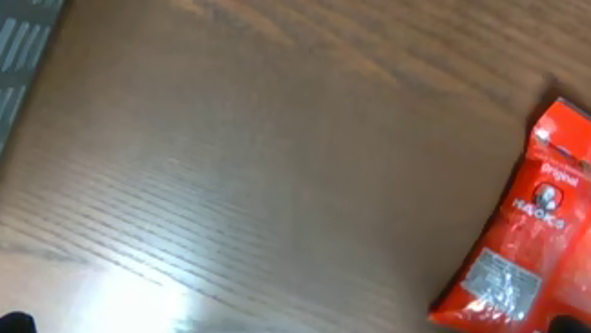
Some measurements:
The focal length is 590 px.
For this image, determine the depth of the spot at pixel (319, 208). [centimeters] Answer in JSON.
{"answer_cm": 40.3}

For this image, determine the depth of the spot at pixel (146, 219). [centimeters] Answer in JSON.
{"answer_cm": 39.7}

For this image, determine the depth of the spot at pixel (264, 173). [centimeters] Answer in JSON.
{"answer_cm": 39.8}

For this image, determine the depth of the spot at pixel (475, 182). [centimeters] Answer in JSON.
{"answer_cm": 40.7}

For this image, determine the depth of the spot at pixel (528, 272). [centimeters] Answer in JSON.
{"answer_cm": 38.6}

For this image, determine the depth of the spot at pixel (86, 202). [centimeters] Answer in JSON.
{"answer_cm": 39.3}

